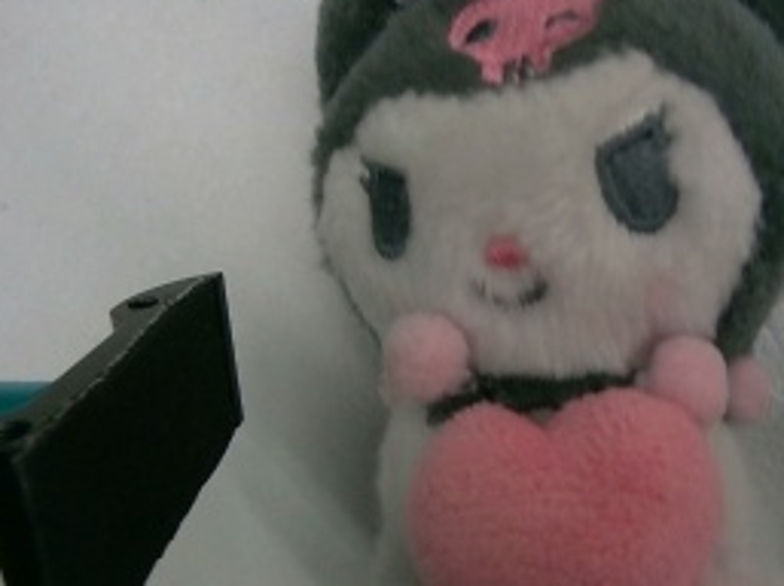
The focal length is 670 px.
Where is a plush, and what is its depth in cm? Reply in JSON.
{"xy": [575, 59], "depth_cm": 7.1}
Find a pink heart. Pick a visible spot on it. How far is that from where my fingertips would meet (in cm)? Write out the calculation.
Where the fingertips would meet: at (530, 309), depth ≈ 11.2 cm
Pink heart: at (565, 508), depth ≈ 6.3 cm
Ahead = object depth - fingertip depth = 6.3 - 11.2 = -4.9 cm
Right of the fingertips ≈ 0.0 cm
Down from the fingertips ≈ 1.6 cm
Straight-line distance = sqrt(ahead^2 + right^2 + down^2) = sqrt((-4.9)^2 + 0.0^2 + 1.6^2) = 5.2 cm
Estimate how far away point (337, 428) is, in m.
0.118
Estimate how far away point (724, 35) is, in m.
0.073
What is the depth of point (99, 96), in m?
0.151
